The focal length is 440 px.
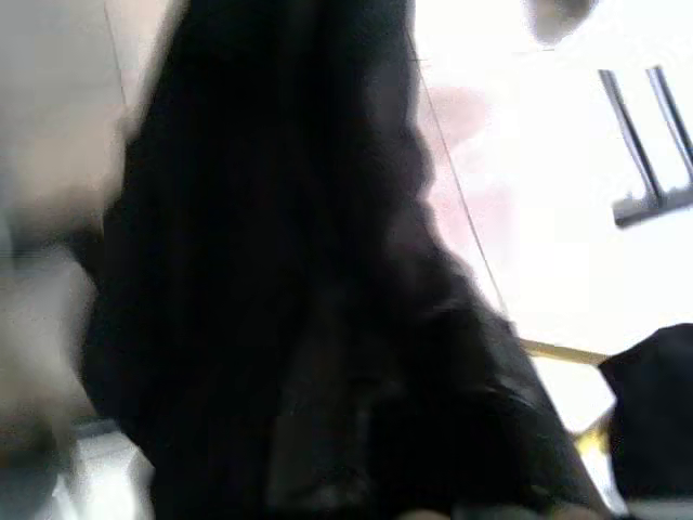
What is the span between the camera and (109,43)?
750 mm

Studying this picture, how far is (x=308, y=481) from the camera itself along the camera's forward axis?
0.07 meters
